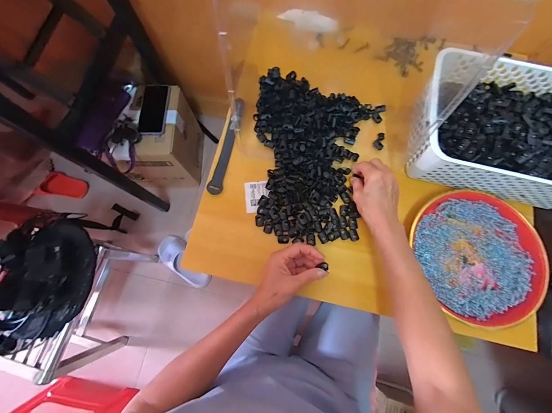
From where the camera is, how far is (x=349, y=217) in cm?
45.4

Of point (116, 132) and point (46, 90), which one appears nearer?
point (116, 132)

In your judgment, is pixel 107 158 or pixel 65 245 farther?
pixel 107 158

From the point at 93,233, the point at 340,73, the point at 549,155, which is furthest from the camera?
the point at 93,233

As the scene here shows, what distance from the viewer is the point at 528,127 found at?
40.2 centimetres

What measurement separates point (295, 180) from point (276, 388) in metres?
0.326

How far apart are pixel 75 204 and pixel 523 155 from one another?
4.479ft

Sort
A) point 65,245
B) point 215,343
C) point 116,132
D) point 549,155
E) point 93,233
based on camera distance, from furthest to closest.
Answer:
point 93,233 → point 116,132 → point 65,245 → point 549,155 → point 215,343

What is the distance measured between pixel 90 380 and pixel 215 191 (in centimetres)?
87.8

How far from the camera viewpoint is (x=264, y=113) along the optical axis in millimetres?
483

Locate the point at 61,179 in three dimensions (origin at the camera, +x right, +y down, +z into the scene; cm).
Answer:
(-86.8, -11.0, 102.1)

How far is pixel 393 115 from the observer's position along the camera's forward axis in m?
0.502

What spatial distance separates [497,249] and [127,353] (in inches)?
42.84

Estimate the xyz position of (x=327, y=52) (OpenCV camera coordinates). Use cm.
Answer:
(11.3, -33.8, 55.1)

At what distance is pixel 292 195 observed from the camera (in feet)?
1.496

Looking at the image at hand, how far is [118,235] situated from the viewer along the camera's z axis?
95.7 cm

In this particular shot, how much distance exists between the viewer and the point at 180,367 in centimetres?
34.6

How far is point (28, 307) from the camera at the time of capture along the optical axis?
0.577 metres

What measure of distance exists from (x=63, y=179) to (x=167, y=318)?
2.329 feet

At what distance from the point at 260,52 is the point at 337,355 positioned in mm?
615

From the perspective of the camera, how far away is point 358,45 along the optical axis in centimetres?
55.7

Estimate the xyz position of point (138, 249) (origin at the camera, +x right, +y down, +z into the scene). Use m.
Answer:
(-0.536, 0.168, 0.984)

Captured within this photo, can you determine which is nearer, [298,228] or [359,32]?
[298,228]
